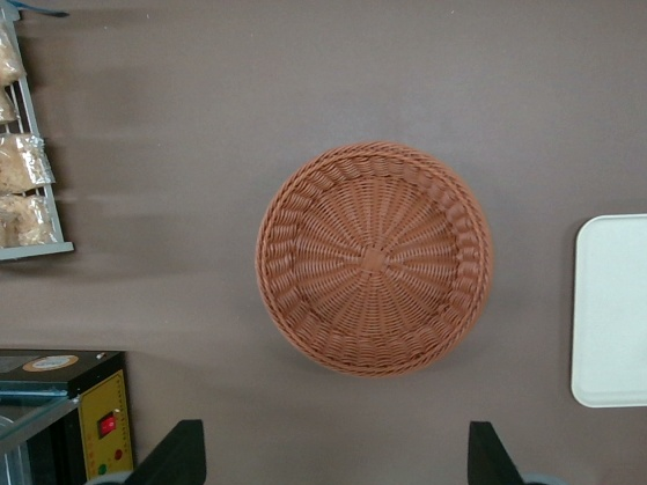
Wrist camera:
Which half of the picture (left or right) would you mask so that the cream rectangular tray @ <641, 263> stays visible?
=> Left.
Sliding the cream rectangular tray @ <641, 263> straight sideways out of the frame, which way is the longer trip, right or left?
=> Left.
